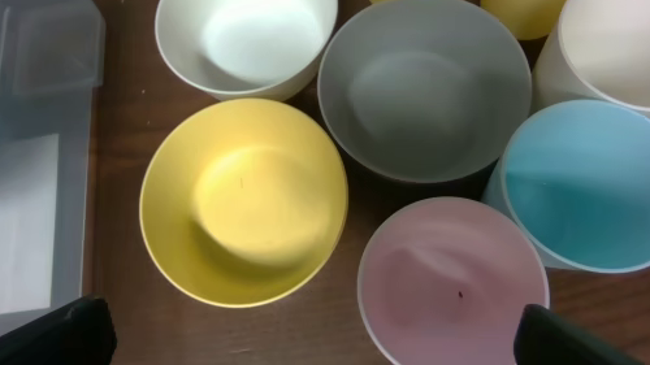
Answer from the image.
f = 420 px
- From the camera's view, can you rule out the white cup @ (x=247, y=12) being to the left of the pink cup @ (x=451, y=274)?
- No
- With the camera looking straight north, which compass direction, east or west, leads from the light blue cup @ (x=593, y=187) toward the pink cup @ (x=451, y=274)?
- West
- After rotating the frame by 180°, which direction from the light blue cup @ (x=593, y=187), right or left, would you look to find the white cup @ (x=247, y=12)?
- Right
